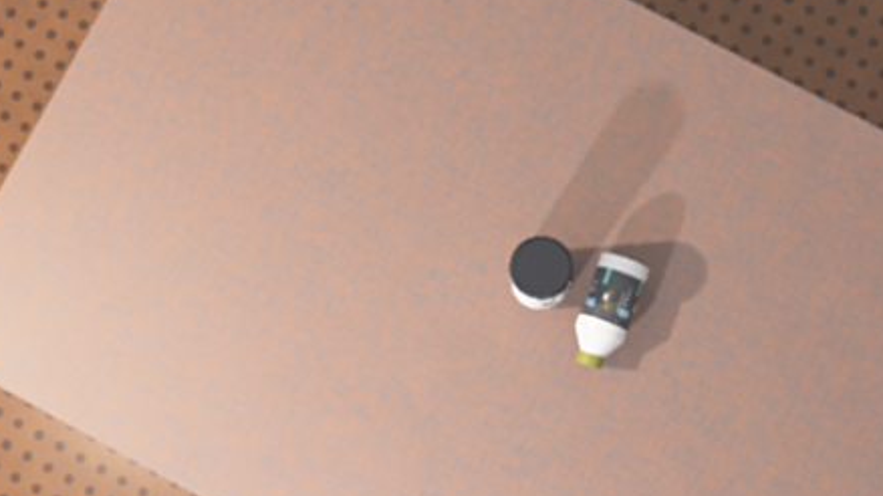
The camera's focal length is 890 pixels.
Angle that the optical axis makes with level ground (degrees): 80°
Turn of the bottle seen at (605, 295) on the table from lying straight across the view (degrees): 69°
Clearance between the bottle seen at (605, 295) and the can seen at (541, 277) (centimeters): 2 centimeters
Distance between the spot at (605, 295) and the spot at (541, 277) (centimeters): 10 centimeters
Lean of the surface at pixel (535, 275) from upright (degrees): 90°
